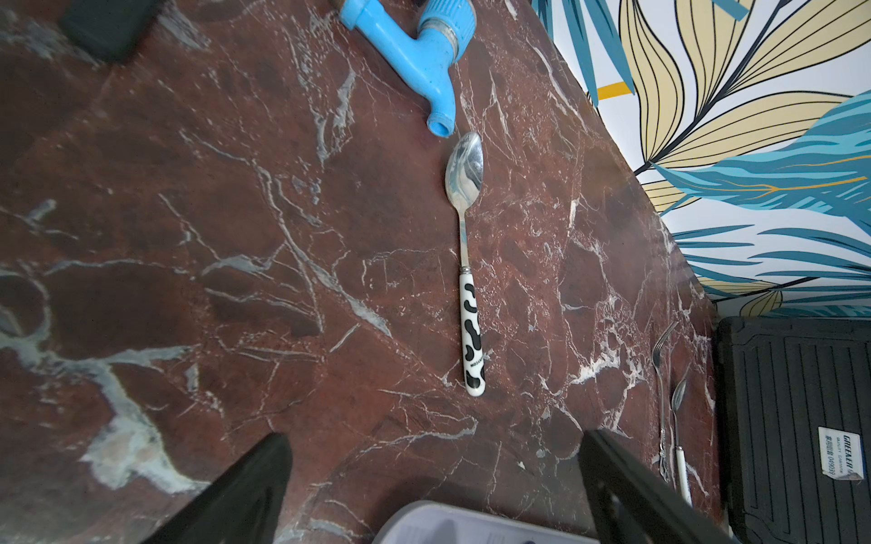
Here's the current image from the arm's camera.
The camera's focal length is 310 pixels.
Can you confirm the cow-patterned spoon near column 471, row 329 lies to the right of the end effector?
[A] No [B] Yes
B

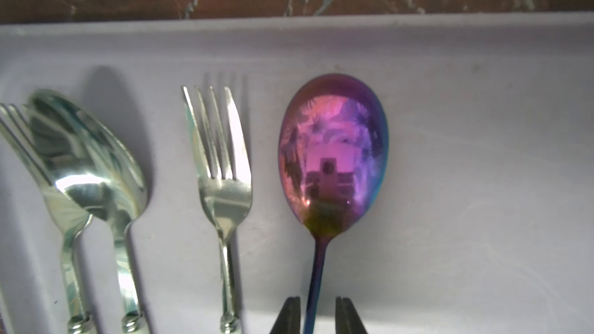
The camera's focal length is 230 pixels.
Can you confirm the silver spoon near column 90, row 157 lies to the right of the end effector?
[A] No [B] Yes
A

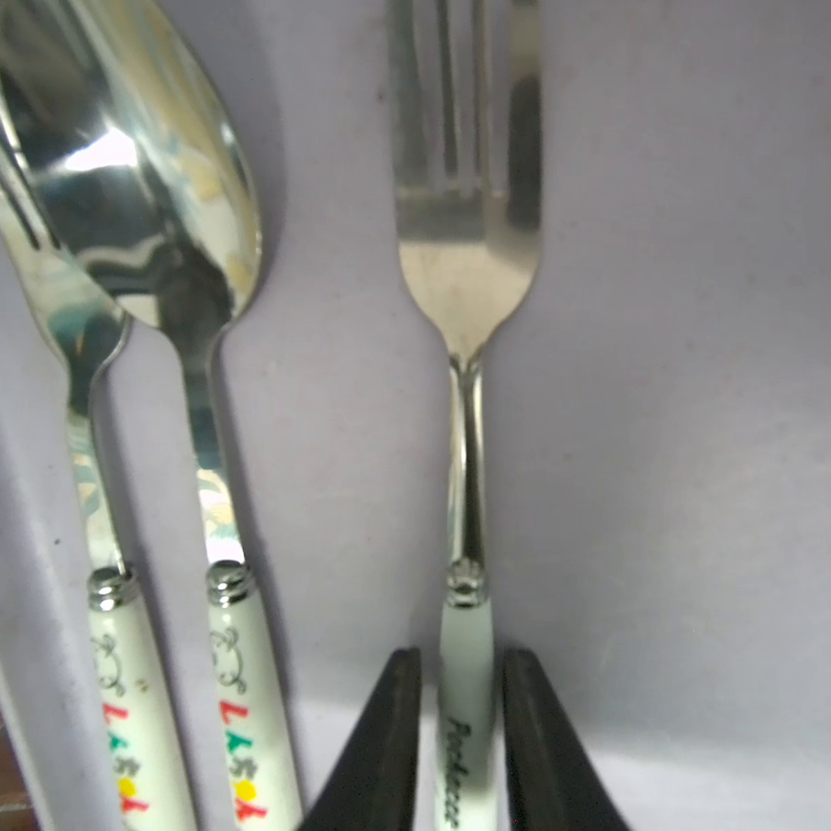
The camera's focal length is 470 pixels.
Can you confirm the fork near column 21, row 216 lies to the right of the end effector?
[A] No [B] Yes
A

